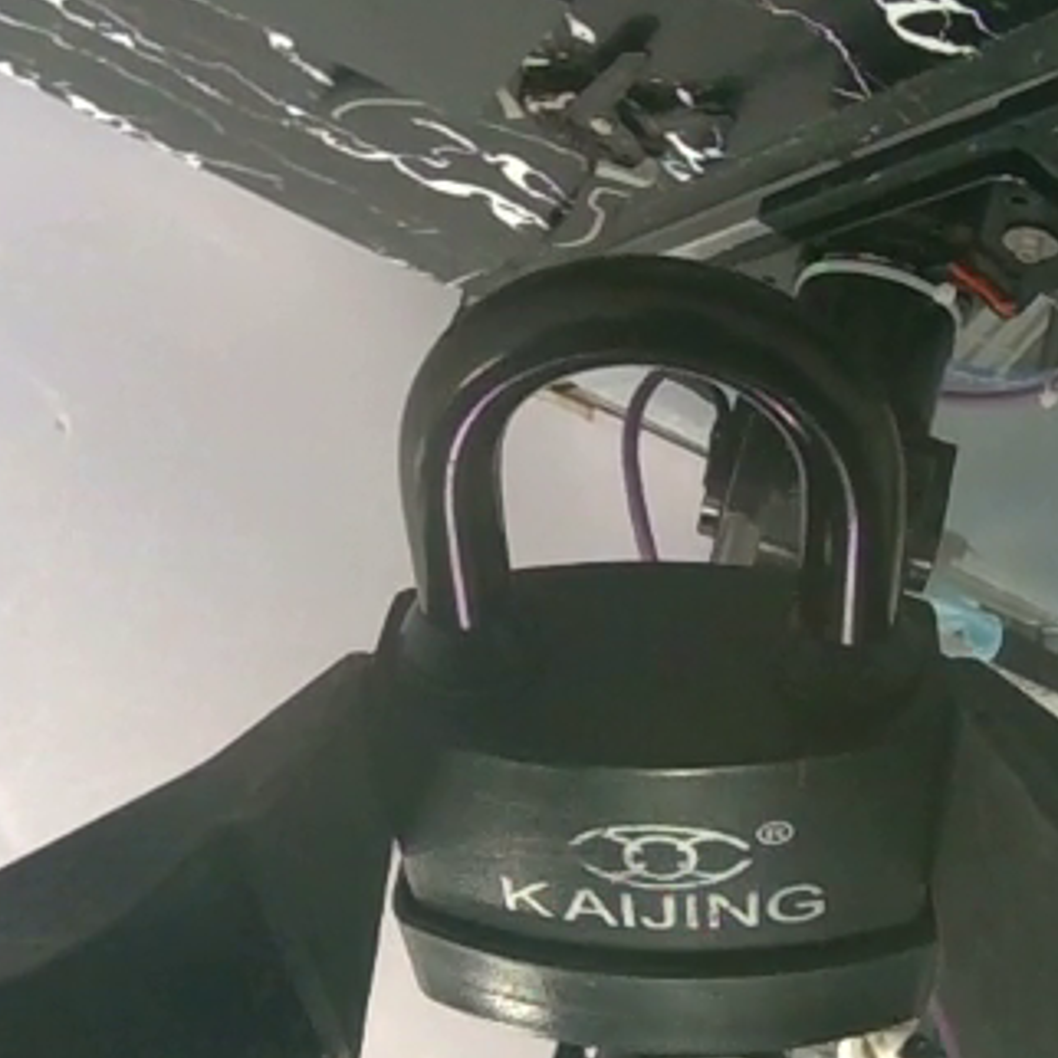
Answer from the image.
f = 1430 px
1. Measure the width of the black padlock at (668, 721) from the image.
The width across the black padlock at (668, 721) works out to 5.0 cm.
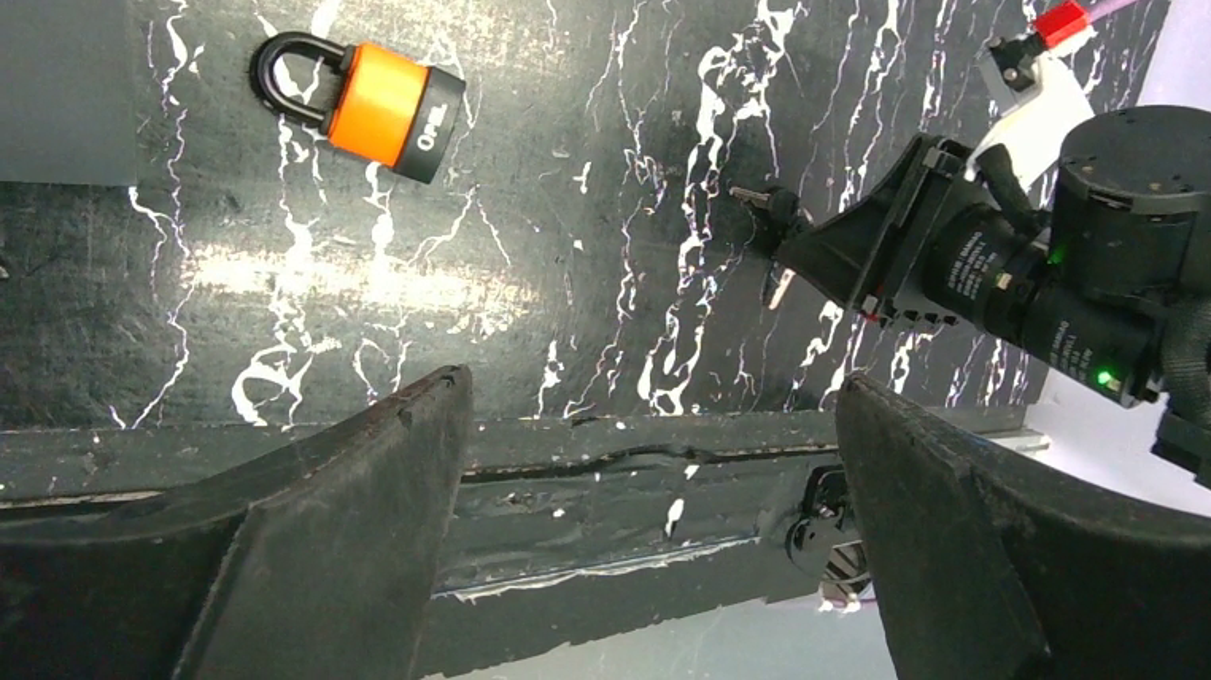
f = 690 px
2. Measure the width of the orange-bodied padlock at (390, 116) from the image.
The width across the orange-bodied padlock at (390, 116) works out to 4.1 cm.
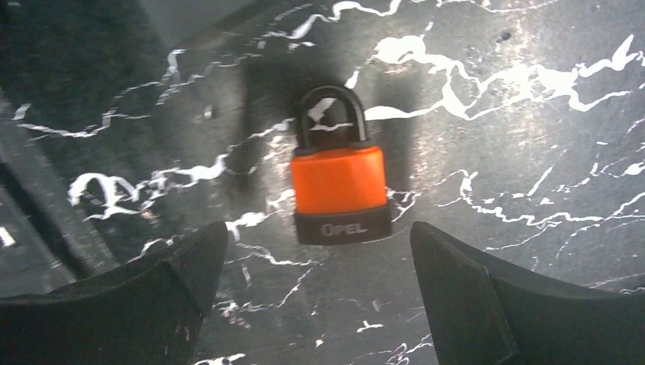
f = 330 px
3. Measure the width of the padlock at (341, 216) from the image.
The width across the padlock at (341, 216) works out to 4.1 cm.
